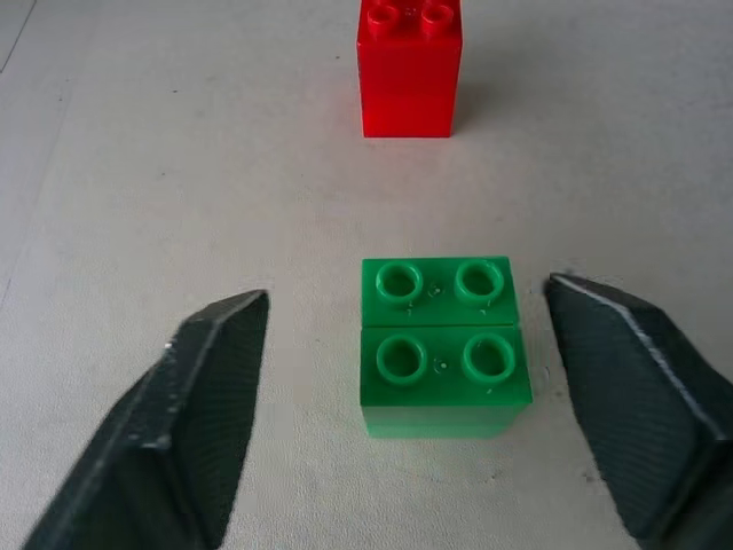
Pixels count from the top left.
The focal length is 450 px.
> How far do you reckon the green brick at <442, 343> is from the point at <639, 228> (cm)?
approx. 8.3 cm
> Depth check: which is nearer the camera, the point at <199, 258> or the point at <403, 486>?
the point at <403, 486>
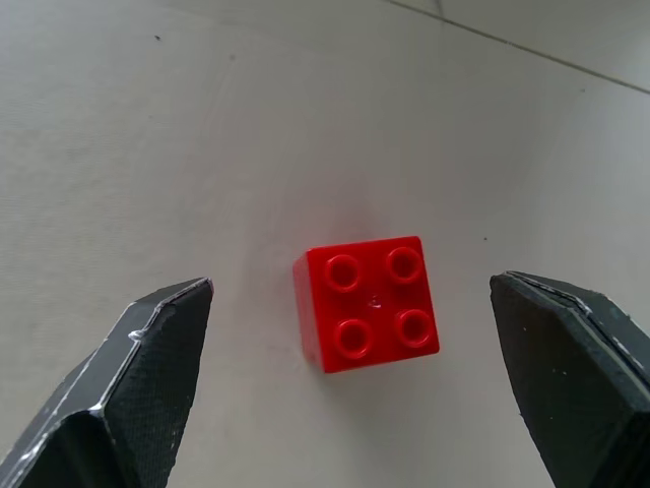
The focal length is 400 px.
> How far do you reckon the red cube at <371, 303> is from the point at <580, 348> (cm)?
approx. 4.8 cm
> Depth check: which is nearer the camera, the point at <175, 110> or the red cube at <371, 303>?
the red cube at <371, 303>
